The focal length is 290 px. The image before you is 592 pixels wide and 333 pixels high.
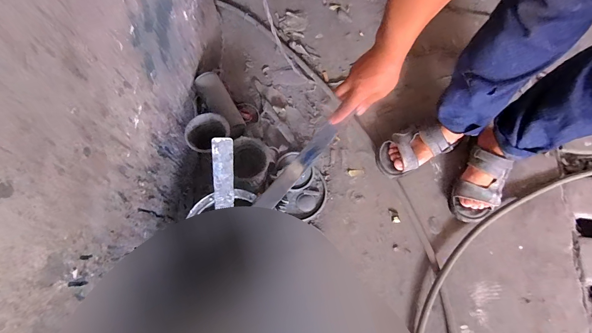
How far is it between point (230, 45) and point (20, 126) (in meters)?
0.652

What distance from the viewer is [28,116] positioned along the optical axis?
295 millimetres

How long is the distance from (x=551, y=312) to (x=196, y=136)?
90.2 cm

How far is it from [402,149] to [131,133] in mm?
584

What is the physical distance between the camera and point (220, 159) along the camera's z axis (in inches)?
18.68

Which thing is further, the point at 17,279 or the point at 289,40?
the point at 289,40

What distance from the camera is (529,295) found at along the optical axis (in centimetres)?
68.0

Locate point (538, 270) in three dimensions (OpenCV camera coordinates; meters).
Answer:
(0.581, 0.248, 0.702)

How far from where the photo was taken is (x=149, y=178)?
56.0 cm

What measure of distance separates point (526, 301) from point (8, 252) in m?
0.926

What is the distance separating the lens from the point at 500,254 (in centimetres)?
71.0

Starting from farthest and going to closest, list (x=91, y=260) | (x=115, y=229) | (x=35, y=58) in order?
1. (x=115, y=229)
2. (x=91, y=260)
3. (x=35, y=58)

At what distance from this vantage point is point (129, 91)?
46.7cm

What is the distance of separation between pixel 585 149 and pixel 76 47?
1155 mm

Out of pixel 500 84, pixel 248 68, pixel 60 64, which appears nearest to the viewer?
pixel 60 64

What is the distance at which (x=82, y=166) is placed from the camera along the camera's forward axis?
37.5 centimetres

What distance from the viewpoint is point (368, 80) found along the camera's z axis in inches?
19.00

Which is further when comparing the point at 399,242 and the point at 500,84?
the point at 399,242

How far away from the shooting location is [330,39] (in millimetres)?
890

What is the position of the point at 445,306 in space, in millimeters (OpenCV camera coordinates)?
(336, 315, 661)

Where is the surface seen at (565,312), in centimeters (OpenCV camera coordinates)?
(62.1, 33.6, 67.6)

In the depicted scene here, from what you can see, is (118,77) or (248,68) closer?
(118,77)

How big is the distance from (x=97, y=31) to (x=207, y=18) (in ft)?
1.596
